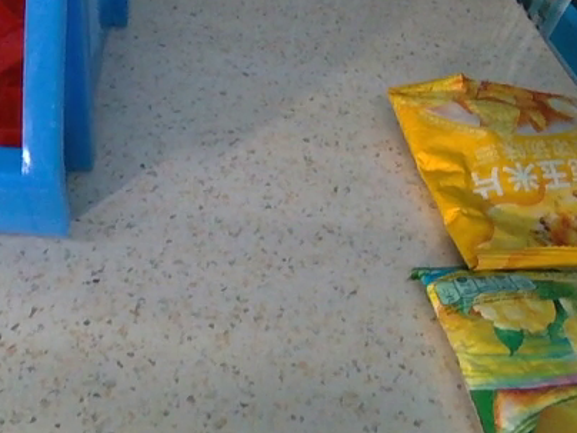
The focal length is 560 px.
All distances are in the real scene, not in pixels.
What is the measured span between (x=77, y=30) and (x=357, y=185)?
15.8 centimetres

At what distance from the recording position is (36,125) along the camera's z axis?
0.18 metres

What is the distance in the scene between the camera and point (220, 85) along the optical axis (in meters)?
0.34

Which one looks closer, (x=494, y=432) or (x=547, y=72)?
(x=494, y=432)

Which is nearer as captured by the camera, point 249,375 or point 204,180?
point 249,375

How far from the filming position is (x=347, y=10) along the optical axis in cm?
43.1

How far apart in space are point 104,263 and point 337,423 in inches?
4.55

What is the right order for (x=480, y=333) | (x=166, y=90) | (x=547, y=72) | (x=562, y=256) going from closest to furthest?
(x=480, y=333), (x=562, y=256), (x=166, y=90), (x=547, y=72)

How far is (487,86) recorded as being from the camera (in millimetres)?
352

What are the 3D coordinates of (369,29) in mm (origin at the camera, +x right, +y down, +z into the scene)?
(58, -137, 418)

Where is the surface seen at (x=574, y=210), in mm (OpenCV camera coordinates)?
(144, -3, 293)

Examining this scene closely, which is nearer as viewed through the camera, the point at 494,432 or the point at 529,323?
the point at 494,432

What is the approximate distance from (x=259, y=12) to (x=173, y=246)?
22.5 centimetres

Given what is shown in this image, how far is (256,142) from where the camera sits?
0.31 m

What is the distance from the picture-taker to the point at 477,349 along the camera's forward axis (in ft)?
0.73

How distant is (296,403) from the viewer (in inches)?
8.31

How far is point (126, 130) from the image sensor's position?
0.29 meters

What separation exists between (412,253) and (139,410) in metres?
0.15

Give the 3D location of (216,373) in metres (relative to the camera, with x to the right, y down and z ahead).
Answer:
(-0.028, 0.060, 0.212)

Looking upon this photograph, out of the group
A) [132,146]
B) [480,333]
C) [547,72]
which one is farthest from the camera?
[547,72]

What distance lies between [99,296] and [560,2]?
511mm

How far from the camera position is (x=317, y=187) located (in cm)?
29.3

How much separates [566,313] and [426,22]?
11.17 inches
